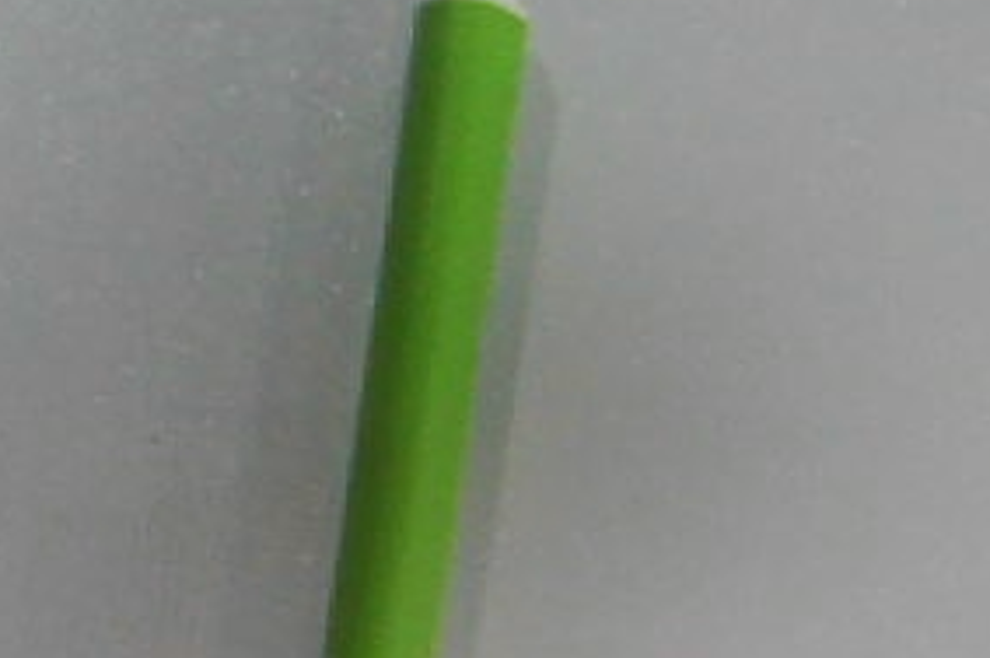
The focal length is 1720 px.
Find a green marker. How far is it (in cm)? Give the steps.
Location: (470, 47)
Opposite edges: (357, 420), (471, 437)
Size in pixels = sqrt((471 - 357)^2 + (437 - 420)^2) = 115 px
Actual size: about 1.6 cm
Depth = focal length * actual size / size in pixels = 1720 * 1.6 / 115 = 23.9 cm
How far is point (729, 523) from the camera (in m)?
0.24
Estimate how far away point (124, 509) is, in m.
0.25
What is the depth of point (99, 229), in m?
0.25
